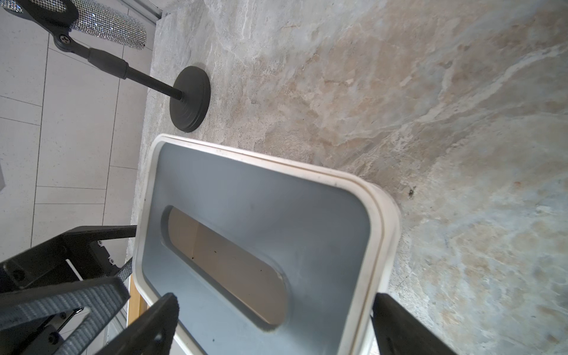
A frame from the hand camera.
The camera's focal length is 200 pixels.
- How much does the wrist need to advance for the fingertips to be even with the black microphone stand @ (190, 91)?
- approximately 35.7 centimetres
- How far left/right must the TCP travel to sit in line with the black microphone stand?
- left 16.7 centimetres
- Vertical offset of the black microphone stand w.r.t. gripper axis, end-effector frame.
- up 7.2 centimetres
